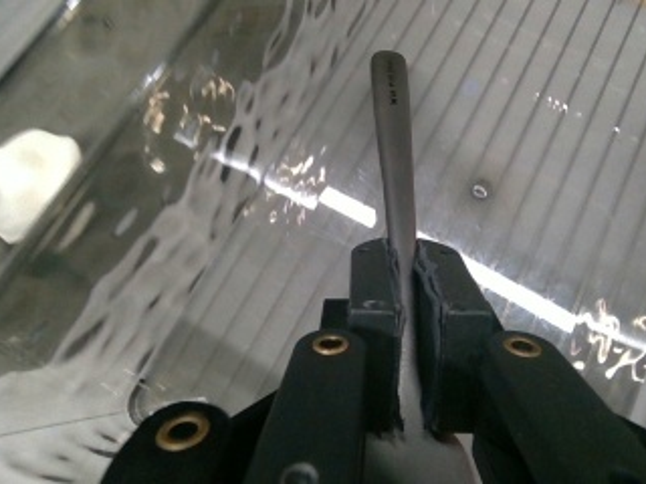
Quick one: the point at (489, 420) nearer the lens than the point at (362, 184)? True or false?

True.

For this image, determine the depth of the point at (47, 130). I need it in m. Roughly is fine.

0.11

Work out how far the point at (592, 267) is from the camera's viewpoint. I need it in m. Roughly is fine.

0.15

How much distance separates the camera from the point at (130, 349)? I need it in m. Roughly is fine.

0.14

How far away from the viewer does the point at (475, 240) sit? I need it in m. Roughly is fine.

0.15

